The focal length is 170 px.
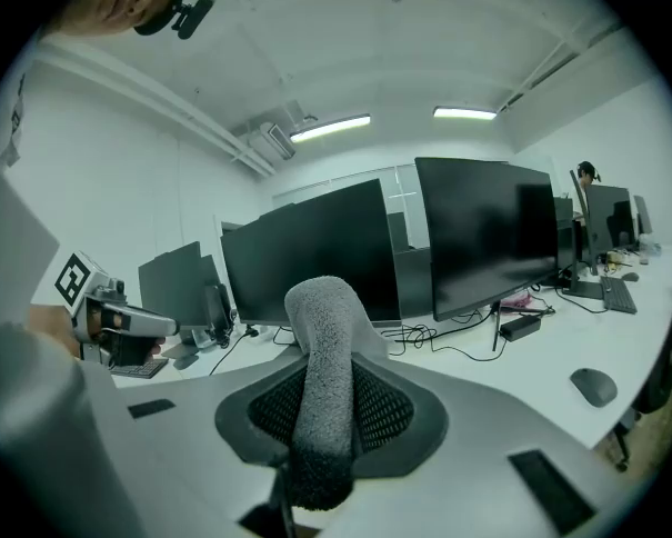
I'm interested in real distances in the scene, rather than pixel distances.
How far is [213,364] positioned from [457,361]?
746 mm

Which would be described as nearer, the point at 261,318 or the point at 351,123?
the point at 261,318

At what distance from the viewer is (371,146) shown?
2664mm

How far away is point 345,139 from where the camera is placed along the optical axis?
8.885 ft

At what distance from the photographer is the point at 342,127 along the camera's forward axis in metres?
2.03

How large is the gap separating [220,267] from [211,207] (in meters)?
0.83

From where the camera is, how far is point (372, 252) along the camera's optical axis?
0.35m

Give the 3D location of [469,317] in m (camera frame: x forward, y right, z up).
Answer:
(0.474, 0.454, -0.163)

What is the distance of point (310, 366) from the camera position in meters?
0.09

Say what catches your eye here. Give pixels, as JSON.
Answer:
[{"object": "fuzzy grey cloth", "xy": [322, 355]}]

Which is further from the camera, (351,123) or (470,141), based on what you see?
(470,141)

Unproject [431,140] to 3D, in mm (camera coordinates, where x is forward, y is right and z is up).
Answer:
(2469, 1795, 2413)

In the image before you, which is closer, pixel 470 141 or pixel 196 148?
pixel 196 148

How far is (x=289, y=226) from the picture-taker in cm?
41.0

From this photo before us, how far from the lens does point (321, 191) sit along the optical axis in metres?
2.92

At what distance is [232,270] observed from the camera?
520 millimetres

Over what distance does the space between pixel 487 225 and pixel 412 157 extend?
3143 millimetres

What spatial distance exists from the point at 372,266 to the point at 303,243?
17.3 cm
